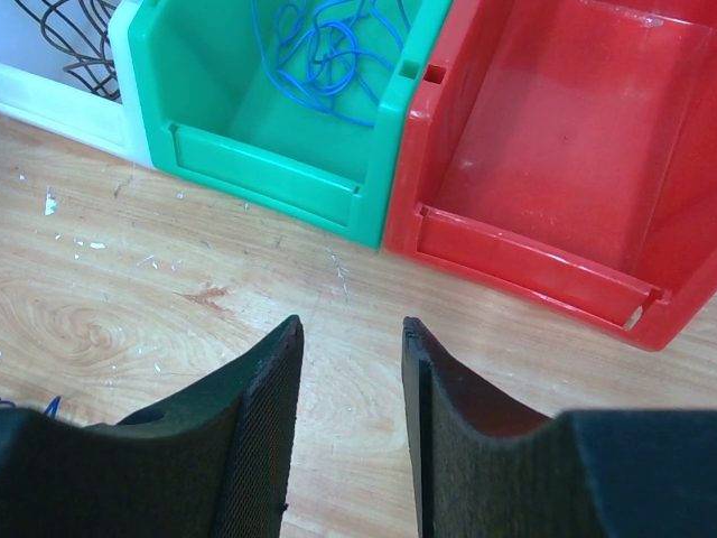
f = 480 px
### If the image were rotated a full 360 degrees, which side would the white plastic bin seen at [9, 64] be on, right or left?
left

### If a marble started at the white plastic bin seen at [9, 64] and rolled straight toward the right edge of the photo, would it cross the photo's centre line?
yes

